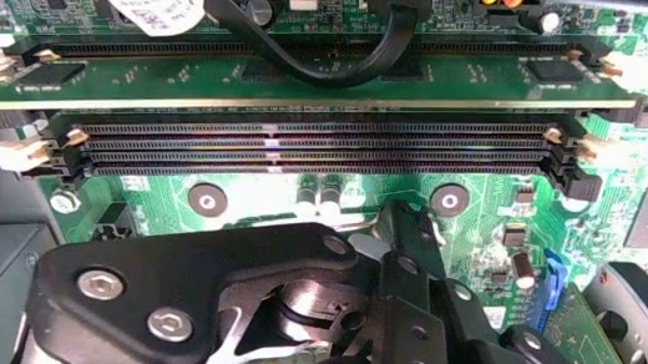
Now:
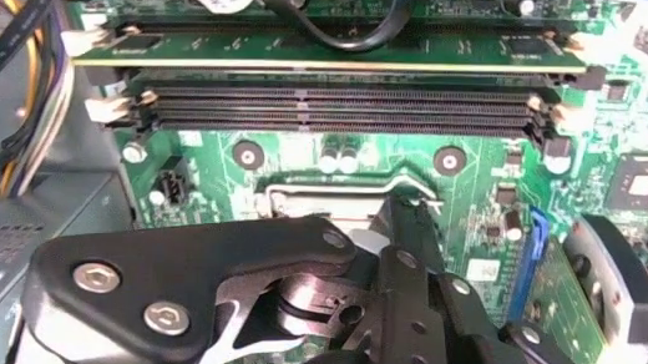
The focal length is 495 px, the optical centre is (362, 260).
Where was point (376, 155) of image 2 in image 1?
[363, 195]
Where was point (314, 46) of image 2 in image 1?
[286, 77]
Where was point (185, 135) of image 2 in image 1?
[127, 179]
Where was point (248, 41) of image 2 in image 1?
[199, 70]
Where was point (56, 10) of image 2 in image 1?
out of view
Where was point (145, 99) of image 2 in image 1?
[72, 139]
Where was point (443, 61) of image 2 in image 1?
[451, 94]
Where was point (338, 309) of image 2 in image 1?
moved
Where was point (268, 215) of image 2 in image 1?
hidden
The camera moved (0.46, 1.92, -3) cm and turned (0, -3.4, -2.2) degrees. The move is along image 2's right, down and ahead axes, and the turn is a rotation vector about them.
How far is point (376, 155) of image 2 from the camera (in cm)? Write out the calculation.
In image 1: (363, 195)
Lens distortion: small
Corrected for the turn = (363, 195) rotated by (0, 3.4, 2.2) degrees = (395, 196)
Disparity in y = 196 - 155 = 41 px
Pixels from centre = 196 - 260 = -64 px
Depth = (focal length * move down - pixels from centre * move ahead) / disparity = (495 * 1.92 - (-64) * (-3)) / 41 = (950.4 - 192) / 41 = 758.4 / 41 = 18.5 cm
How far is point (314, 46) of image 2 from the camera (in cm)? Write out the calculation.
In image 1: (286, 77)
Lens distortion: small
Corrected for the turn = (286, 77) rotated by (0, 3.4, 2.2) degrees = (323, 76)
Disparity in y = 76 - 46 = 30 px
Pixels from centre = 76 - 260 = -184 px
Depth = (focal length * move down - pixels from centre * move ahead) / disparity = (495 * 1.92 - (-184) * (-3)) / 30 = (950.4 - 552) / 30 = 398.4 / 30 = 13.3 cm
